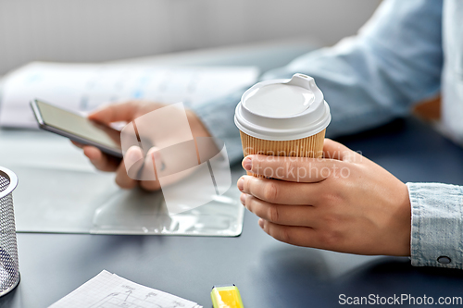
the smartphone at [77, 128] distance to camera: 70.1 cm.
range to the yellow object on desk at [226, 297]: 55.2 cm.
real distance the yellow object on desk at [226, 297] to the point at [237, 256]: 7.0 cm.
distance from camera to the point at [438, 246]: 57.9 cm.
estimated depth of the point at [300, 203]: 56.6 cm.
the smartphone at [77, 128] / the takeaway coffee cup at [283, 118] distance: 28.1 cm.
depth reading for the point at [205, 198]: 69.0 cm.
